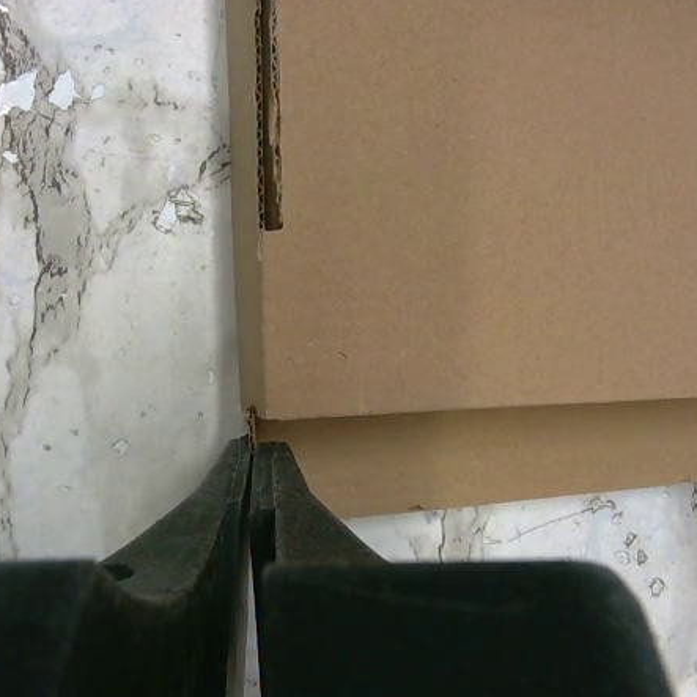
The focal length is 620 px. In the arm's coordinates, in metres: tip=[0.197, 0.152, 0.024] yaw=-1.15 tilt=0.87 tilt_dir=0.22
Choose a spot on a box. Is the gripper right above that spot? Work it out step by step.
Box: pixel (518, 202)
Spot straight below the gripper: (245, 443)
Offset right in the picture ~ 0.058 m
Offset up in the picture ~ 0.058 m
Picture right, in the arm's axes = (cos(yaw), sin(yaw)) = (cos(-1.15), sin(-1.15)) = (0.408, -0.913)
Picture up, in the arm's axes = (-sin(yaw), cos(yaw)) = (0.913, 0.408)
Move = offset right * picture right + offset up * picture up = 0.058 * (0.408, -0.913) + 0.058 * (0.913, 0.408) = (0.077, -0.029) m
New position = tip + move = (0.197, 0.152) + (0.077, -0.029) = (0.274, 0.123) m
Length of the move = sqrt(0.077**2 + (-0.029)**2) = 0.082 m
Lined up (within 0.02 m)? 0.082 >= 0.02, so no
